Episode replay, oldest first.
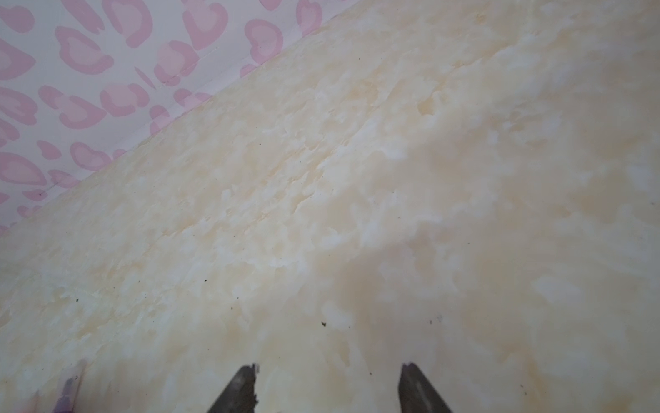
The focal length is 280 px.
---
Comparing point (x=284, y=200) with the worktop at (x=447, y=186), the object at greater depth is point (x=284, y=200).
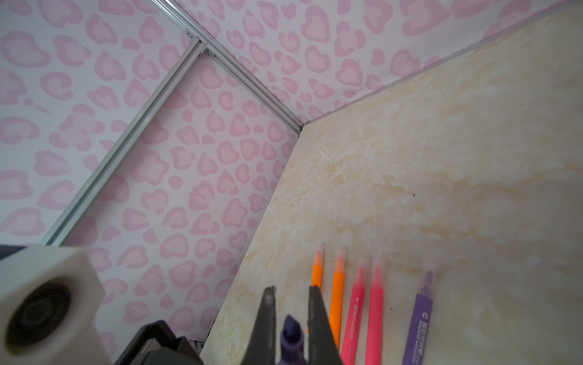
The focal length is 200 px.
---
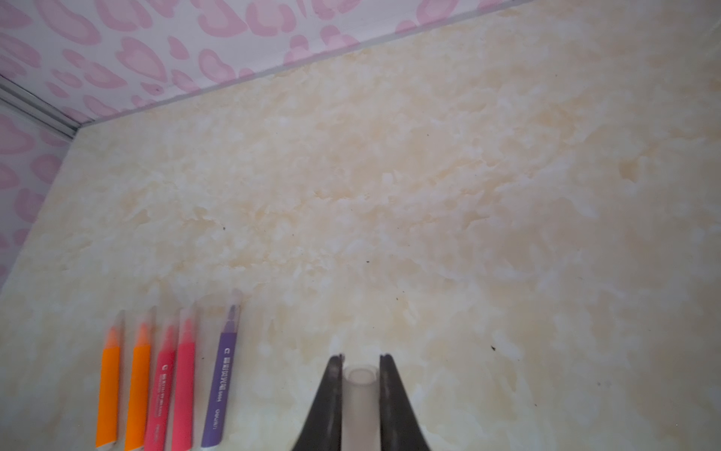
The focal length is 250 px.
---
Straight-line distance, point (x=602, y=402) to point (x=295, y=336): 25.5 centimetres.
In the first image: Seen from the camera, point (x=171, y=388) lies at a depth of 21.7 centimetres.
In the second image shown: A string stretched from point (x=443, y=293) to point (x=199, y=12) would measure 76.2 centimetres.
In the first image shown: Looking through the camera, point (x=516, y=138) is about 21.0 centimetres away.
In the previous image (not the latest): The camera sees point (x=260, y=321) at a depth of 7.3 centimetres.
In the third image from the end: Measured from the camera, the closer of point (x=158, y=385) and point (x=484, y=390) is point (x=484, y=390).
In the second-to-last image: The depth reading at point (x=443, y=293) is 21.4 centimetres.
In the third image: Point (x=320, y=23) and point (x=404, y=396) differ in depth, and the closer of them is point (x=404, y=396).
